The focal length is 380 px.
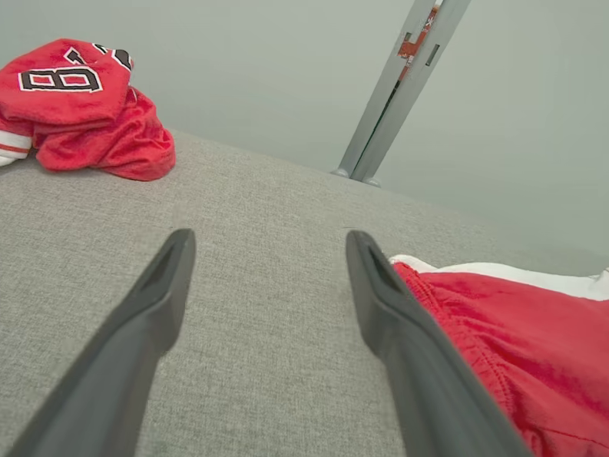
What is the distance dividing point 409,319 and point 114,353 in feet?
0.189

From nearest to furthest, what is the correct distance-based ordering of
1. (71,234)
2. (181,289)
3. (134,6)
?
(181,289), (71,234), (134,6)

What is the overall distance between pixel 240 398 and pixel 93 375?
0.144 metres

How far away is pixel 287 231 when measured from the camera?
12.01 inches

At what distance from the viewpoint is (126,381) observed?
0.199 feet

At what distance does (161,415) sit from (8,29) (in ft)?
2.394

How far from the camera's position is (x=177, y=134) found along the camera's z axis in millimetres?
390

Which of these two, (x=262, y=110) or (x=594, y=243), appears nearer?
(x=262, y=110)

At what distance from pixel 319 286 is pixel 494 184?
25.44 inches

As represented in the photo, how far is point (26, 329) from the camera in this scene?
0.172m

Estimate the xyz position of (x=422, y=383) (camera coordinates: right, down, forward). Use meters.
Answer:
(0.021, 0.027, 0.069)

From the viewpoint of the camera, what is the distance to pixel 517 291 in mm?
310

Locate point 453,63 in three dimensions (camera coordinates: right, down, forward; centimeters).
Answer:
(24.5, -27.4, 64.3)

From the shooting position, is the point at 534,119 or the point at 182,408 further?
the point at 534,119

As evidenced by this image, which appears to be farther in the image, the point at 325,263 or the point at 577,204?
the point at 577,204

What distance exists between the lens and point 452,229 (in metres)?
0.417

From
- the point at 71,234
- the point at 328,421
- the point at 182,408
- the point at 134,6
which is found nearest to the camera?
the point at 182,408

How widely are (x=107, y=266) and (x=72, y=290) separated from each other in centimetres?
2.6

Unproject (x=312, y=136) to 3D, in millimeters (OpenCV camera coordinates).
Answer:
(15, -175, 711)

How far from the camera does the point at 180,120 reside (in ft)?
2.227

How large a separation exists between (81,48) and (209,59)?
0.328 meters

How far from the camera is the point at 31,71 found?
269 mm

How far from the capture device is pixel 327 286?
27.0 centimetres
